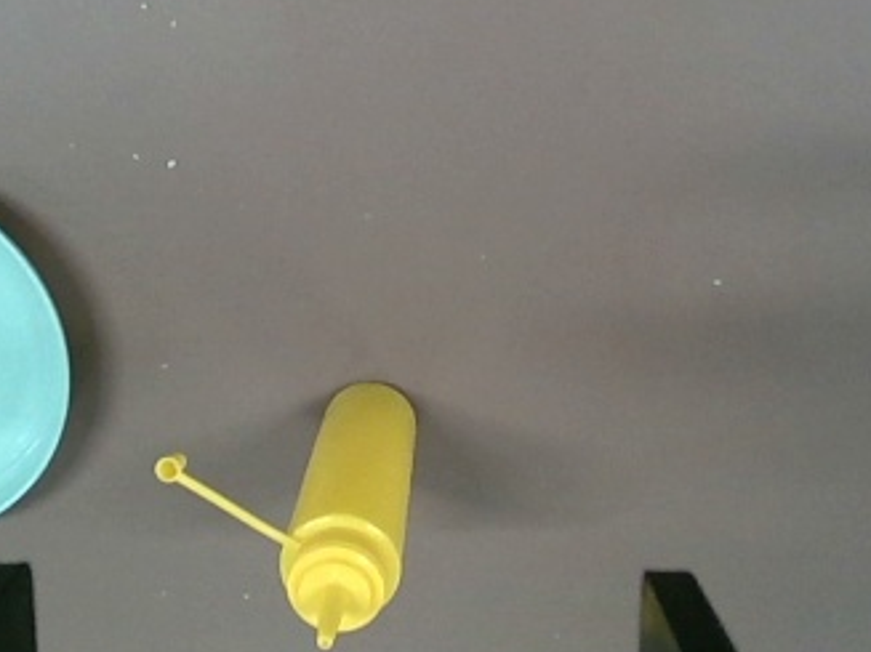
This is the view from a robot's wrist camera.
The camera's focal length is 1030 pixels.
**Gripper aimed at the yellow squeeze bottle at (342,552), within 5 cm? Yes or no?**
No

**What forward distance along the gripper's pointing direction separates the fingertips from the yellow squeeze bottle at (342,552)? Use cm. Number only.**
21.7

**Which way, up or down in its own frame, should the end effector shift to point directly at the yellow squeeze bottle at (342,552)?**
down

